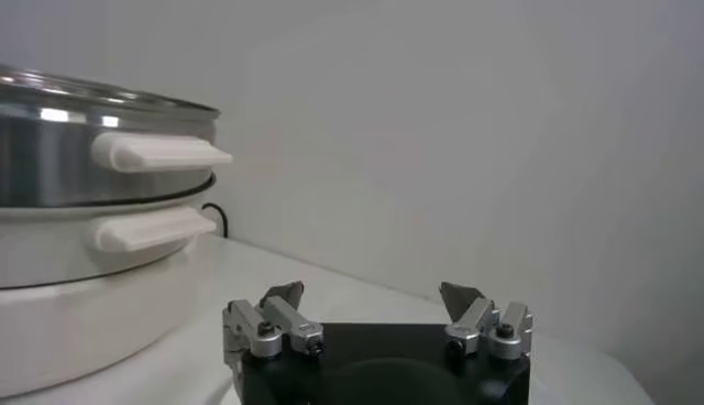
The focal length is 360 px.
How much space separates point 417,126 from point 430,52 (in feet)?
0.322

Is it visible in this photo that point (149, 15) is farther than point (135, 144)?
Yes

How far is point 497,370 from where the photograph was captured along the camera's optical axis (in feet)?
0.455

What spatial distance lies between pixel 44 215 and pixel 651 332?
0.633m

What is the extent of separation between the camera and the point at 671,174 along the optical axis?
0.420 meters

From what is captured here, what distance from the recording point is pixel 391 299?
1.674ft

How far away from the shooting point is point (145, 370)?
30.2 cm

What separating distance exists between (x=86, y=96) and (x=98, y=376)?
0.219m

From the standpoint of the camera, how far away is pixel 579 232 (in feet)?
1.505

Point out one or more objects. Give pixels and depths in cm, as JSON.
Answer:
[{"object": "steamer wall", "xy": [56, 149], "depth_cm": 21.5}]

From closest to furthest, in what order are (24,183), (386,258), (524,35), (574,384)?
(24,183), (574,384), (524,35), (386,258)

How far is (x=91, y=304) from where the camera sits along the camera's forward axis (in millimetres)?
262

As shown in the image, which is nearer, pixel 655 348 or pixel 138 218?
pixel 138 218

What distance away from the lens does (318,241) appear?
0.571 m

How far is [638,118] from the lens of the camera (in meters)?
0.421

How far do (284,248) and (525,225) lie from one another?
0.364 metres

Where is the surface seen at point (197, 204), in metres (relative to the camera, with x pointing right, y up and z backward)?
(-0.146, 0.000, -0.331)

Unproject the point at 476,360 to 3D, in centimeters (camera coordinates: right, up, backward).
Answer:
(4.9, -6.3, -14.5)
